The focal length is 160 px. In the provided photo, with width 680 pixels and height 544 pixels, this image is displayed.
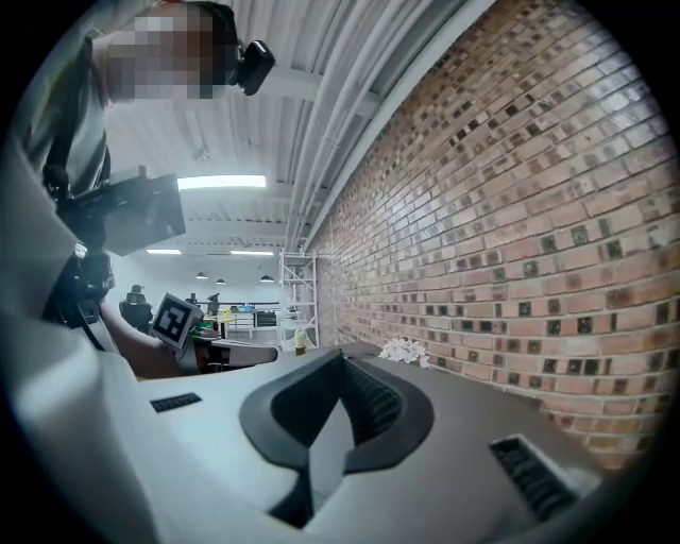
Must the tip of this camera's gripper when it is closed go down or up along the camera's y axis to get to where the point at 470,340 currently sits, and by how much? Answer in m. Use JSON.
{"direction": "down", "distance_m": 0.226}

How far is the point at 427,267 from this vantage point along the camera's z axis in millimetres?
705

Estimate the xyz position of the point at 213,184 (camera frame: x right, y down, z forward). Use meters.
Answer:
(-1.374, -0.899, 1.345)

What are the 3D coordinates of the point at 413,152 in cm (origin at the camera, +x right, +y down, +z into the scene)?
(41.1, -64.6, 74.0)

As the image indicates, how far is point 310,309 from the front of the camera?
2.946 m

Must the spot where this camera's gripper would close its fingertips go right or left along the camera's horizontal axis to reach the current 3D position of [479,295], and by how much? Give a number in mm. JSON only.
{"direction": "right", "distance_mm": 510}

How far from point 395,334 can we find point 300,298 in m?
2.993

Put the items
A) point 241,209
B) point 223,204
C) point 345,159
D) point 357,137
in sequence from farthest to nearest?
point 241,209 > point 223,204 > point 345,159 > point 357,137

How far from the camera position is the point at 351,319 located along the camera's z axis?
1465mm

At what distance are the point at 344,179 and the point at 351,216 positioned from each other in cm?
51.1

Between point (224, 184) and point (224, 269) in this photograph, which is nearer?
point (224, 184)

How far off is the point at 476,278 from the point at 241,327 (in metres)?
5.121

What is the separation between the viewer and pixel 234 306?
377.2 centimetres

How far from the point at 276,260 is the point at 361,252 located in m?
3.691

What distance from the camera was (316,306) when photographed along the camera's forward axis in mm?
2660

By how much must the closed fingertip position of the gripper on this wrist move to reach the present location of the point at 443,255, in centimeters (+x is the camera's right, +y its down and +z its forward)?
(45.3, -10.5, 51.8)

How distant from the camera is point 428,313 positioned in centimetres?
68.6

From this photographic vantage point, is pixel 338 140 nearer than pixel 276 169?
Yes

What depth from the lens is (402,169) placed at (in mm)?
841

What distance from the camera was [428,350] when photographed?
663mm

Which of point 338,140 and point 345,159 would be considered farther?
point 345,159

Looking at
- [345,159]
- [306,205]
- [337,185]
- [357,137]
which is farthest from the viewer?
[306,205]

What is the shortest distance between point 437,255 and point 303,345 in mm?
878

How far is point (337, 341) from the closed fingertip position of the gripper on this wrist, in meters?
1.875

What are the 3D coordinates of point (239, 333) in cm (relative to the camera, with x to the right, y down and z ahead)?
(-277.5, 180.3, 381.5)

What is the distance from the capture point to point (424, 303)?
71.4 cm

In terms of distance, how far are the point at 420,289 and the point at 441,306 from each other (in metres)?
0.143
